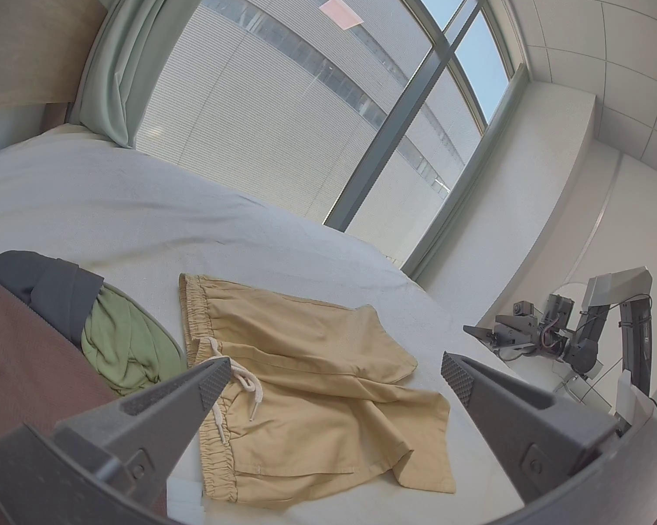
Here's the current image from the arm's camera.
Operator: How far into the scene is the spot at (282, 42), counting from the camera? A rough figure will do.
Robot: 31in
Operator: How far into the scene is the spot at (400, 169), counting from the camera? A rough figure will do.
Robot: 61in
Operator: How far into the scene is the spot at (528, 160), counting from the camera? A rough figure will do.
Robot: 58in
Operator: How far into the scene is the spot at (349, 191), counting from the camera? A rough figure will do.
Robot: 57in
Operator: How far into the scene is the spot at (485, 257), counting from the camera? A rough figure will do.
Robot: 68in
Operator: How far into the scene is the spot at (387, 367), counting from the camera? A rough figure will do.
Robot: 16in
